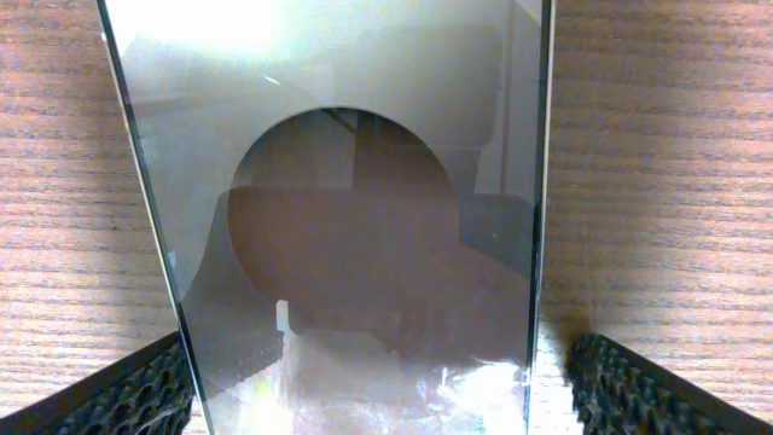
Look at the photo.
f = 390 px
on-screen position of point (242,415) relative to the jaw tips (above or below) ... below
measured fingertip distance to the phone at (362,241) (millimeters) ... 31
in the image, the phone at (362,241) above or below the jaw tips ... above
